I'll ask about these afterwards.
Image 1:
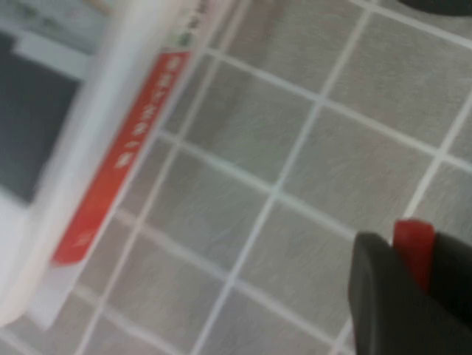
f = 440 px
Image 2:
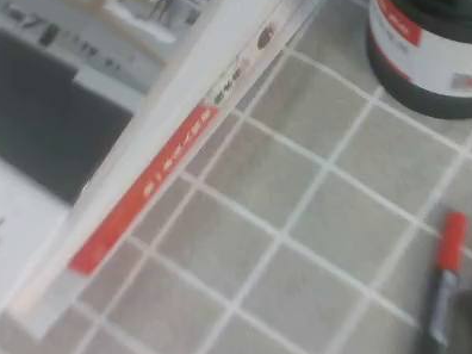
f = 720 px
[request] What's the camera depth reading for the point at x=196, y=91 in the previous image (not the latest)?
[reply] The point at x=196, y=91 in the previous image (not the latest) sits about 0.189m away.
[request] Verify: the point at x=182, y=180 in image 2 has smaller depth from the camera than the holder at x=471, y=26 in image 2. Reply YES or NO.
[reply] NO.
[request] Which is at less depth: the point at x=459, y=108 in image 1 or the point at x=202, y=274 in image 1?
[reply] Should be the point at x=459, y=108 in image 1.
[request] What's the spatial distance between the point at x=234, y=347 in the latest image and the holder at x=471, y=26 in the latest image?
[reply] Close to 0.168m.
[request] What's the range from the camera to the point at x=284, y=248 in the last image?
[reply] Its depth is about 0.324m.
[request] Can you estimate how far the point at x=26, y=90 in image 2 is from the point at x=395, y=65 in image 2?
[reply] They're about 0.159m apart.
